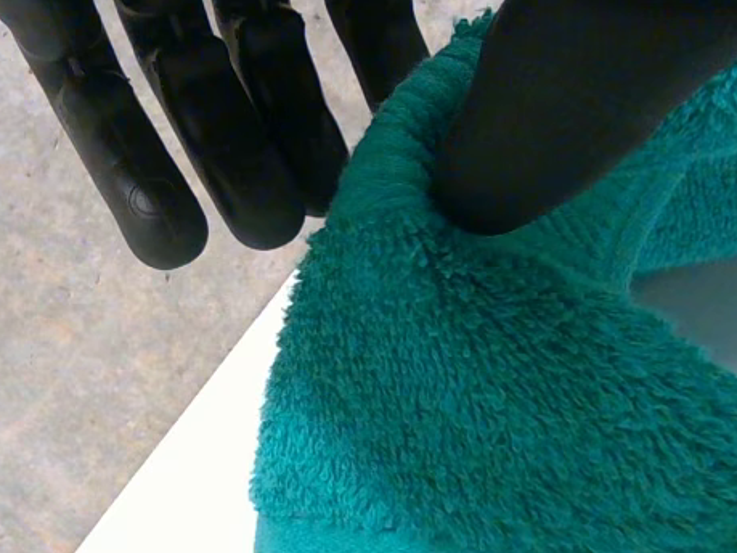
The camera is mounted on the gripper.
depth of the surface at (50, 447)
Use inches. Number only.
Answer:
23.5
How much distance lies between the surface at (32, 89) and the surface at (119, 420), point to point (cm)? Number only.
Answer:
32.8
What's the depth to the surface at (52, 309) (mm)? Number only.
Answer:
583
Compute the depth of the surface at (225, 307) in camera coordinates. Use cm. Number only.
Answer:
65.0
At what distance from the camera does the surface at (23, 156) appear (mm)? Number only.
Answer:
557
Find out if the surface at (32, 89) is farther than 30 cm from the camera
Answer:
Yes
